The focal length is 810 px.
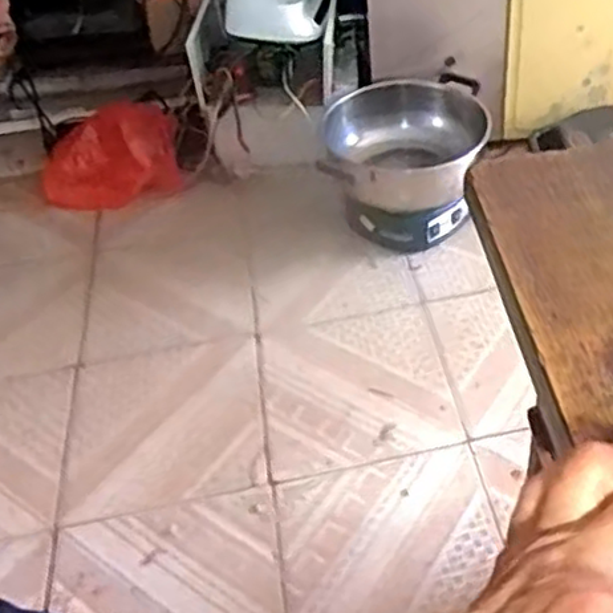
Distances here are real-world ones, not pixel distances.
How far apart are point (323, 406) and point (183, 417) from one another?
0.23 m

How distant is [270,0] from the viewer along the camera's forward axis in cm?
164.4

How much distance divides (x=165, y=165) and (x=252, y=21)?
0.38 m

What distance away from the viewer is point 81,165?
73.66 inches

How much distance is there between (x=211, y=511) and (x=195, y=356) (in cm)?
32.8

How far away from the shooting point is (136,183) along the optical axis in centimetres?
184.9

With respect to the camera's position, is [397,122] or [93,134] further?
[93,134]

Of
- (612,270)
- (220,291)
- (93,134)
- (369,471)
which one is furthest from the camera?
(93,134)

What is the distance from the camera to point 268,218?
1.75 m

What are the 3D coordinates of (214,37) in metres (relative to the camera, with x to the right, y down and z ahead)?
(-0.197, -0.572, 1.692)

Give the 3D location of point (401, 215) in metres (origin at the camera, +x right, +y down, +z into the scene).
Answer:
(0.183, -0.177, 1.550)

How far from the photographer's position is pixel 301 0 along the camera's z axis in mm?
1639

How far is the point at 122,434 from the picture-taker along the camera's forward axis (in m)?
1.42

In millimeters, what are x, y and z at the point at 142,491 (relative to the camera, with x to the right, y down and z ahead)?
(-237, 263, 1325)

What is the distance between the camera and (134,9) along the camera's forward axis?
193.3 centimetres

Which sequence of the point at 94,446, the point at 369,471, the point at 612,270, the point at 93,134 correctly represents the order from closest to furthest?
the point at 612,270 → the point at 369,471 → the point at 94,446 → the point at 93,134

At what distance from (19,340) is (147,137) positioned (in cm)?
53.9

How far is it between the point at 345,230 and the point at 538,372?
4.349 ft

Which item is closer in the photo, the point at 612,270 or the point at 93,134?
the point at 612,270

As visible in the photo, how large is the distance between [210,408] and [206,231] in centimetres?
46.7

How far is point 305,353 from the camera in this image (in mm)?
1471

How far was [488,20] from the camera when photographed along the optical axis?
163.6 centimetres
